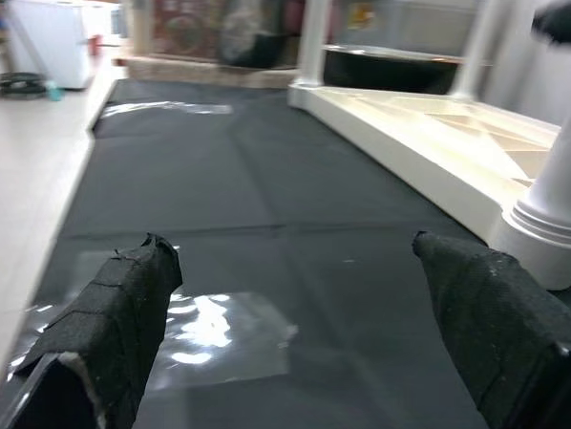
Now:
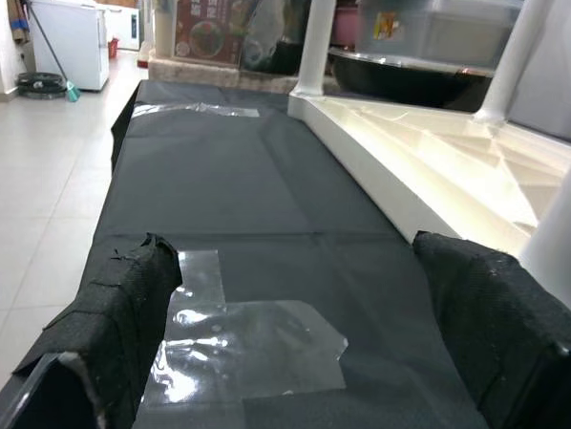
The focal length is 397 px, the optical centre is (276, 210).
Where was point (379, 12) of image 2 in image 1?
[355, 3]
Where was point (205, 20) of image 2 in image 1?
[181, 15]
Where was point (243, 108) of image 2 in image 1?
[216, 105]
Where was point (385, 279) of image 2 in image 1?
[340, 268]
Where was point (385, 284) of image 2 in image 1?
[339, 273]
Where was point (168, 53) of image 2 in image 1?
[145, 50]
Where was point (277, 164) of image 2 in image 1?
[246, 160]
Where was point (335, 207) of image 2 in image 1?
[299, 200]
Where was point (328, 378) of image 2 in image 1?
[274, 365]
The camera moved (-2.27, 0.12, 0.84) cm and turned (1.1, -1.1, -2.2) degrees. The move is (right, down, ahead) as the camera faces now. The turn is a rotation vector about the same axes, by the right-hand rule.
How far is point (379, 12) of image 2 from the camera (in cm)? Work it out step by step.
Match in image 1: (355, 3)
Lens distortion: small
Corrected for the turn = (355, 3) rotated by (-1.1, 1.1, 2.2) degrees = (370, 15)
Shift in x = 370 - 379 = -9 px, too small to triangulate
Depth ≈ 90.9 cm
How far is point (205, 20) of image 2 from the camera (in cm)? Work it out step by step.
Match in image 1: (181, 15)
Lens distortion: small
Corrected for the turn = (181, 15) rotated by (-1.1, 1.1, 2.2) degrees = (197, 22)
Shift in x = 197 - 205 = -8 px, too small to triangulate
Depth ≈ 102.6 cm
